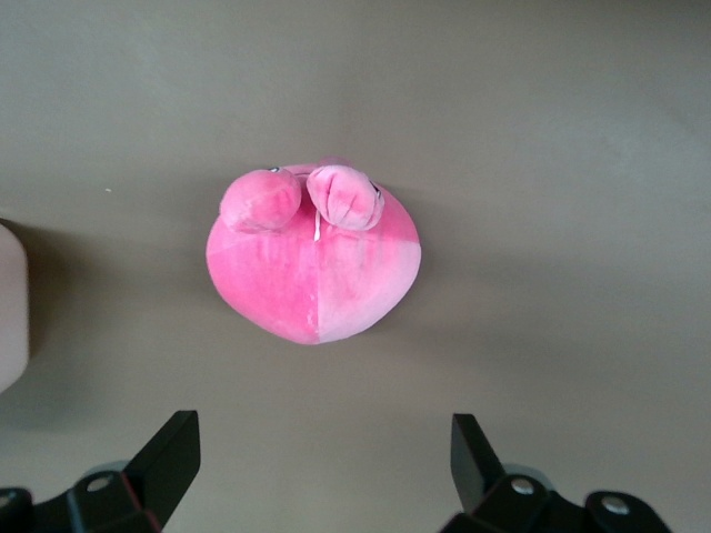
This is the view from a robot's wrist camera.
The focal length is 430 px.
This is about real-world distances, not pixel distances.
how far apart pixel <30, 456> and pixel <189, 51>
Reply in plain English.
Just about 50.9 centimetres.
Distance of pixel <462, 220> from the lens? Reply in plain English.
That's 44.9 centimetres.
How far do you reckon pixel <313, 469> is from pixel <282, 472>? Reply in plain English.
It comes to 3.9 centimetres.
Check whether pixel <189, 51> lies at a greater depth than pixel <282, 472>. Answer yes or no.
no
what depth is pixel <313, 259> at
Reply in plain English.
Maybe 31.8 centimetres.
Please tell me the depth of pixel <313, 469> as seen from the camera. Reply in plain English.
Its depth is about 52.4 centimetres.
